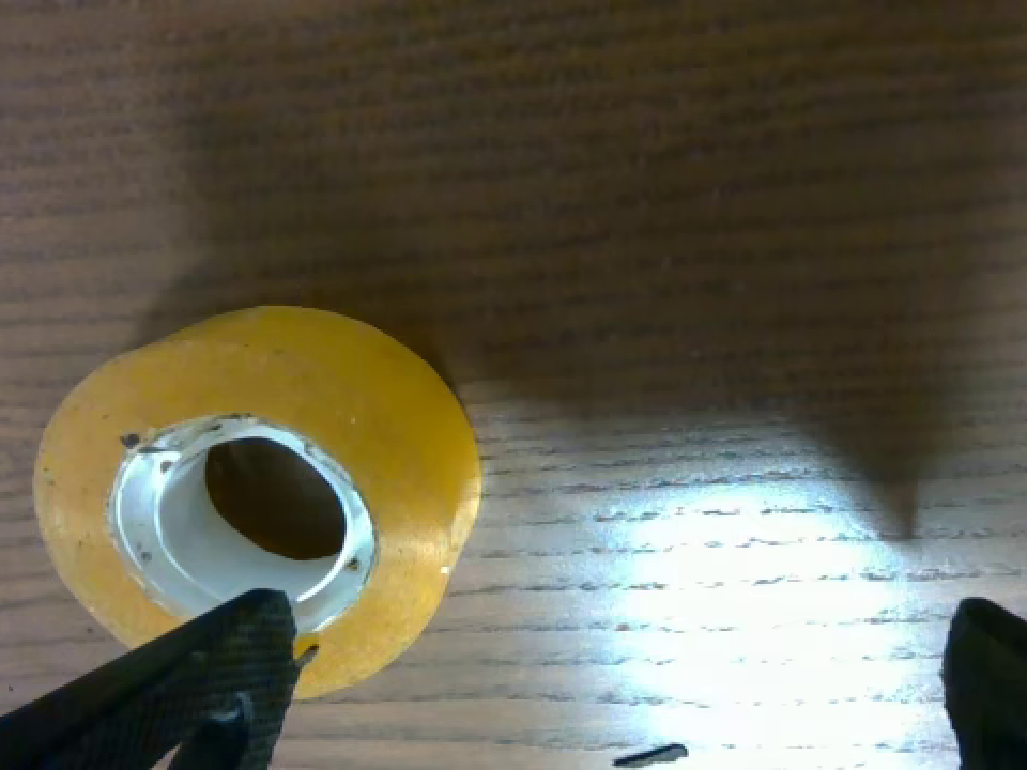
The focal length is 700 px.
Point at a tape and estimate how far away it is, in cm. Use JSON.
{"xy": [259, 463], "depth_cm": 10.7}
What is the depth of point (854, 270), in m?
0.095
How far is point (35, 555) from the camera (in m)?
0.118
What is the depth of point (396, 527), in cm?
9.0
